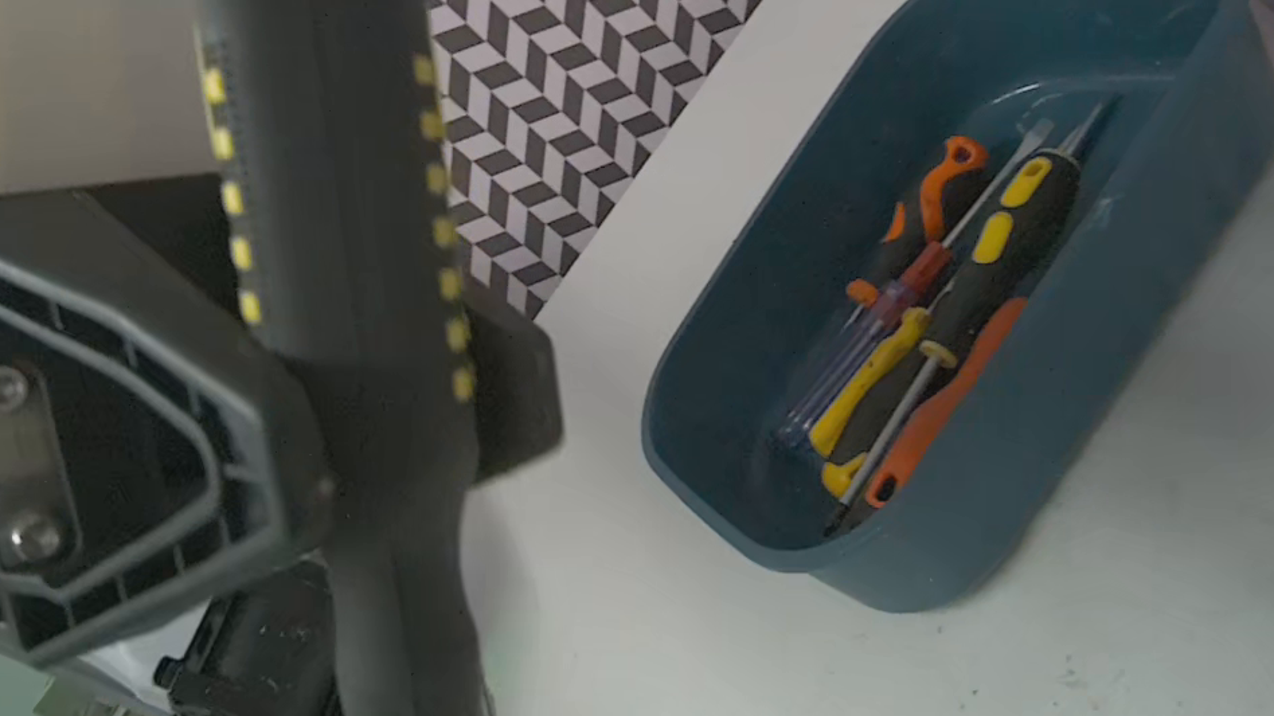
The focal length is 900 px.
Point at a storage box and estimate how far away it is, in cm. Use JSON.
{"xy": [1238, 81], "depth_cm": 25.5}
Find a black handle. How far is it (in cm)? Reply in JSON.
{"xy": [331, 163], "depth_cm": 8.7}
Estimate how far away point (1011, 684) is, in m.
0.264
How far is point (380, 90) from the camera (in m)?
0.088
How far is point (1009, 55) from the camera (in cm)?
37.1
